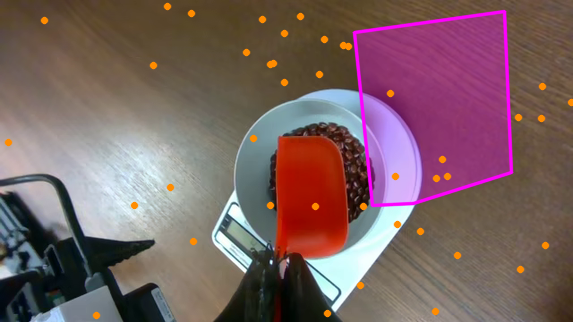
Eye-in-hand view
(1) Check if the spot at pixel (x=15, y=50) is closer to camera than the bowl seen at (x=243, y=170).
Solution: no
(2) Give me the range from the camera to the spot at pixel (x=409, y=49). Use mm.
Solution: 271 millimetres
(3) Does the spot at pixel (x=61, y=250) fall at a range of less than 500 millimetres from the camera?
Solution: yes
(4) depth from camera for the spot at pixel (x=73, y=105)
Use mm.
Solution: 454 millimetres
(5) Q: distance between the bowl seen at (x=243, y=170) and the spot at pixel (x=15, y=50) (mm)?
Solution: 562 millimetres
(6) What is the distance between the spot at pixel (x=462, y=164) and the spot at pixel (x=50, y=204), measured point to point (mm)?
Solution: 586 millimetres
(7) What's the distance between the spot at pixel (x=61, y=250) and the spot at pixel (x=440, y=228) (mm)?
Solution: 301 millimetres
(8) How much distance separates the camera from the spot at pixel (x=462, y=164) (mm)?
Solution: 253 millimetres
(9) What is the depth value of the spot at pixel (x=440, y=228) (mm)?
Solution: 259 millimetres
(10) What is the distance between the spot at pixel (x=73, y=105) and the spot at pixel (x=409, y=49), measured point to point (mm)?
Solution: 485 millimetres
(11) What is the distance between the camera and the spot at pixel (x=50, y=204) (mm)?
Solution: 472 millimetres
